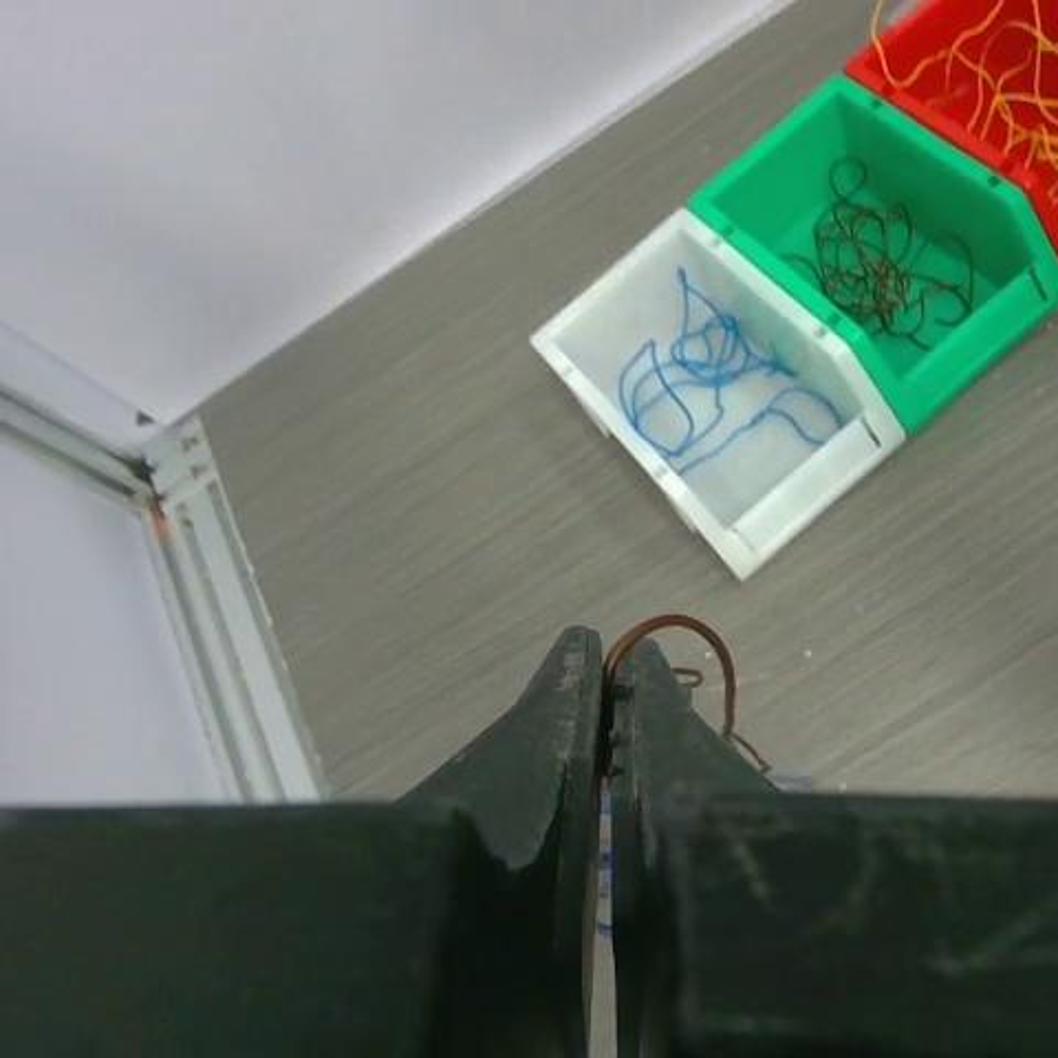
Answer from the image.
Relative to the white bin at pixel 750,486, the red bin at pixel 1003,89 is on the right in the image.
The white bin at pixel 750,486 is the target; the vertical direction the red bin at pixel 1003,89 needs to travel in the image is down.
